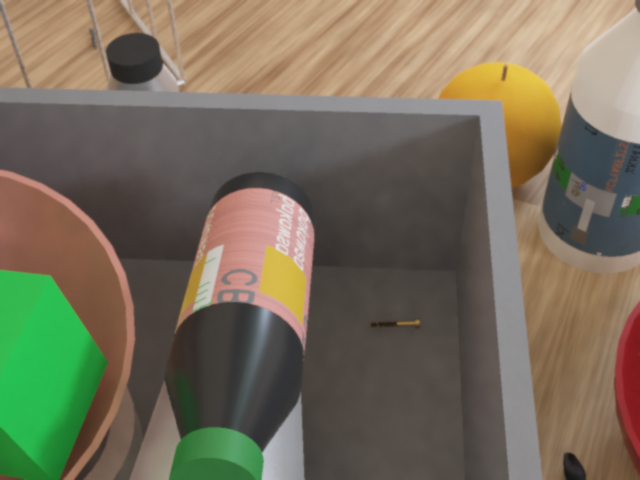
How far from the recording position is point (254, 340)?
0.31 meters

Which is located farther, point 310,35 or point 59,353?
point 310,35

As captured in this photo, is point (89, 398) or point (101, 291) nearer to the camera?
point (89, 398)

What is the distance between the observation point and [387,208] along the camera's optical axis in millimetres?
463

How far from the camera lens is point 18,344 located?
292 mm

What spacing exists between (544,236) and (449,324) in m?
0.09

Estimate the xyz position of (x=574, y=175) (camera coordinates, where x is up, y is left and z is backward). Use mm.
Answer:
(34, -134, -462)

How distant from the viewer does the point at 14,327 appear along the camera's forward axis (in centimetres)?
29.5

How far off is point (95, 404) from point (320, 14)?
1.323 ft

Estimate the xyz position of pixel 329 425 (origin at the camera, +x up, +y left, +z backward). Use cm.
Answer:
(-9.3, -0.5, -43.7)

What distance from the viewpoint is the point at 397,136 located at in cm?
42.4

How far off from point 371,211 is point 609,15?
12.41 inches

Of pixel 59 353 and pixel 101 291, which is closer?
pixel 59 353

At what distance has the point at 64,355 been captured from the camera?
321 mm

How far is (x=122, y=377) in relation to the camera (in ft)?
1.12

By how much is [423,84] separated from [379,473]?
0.30 metres

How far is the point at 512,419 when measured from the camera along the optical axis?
307 mm
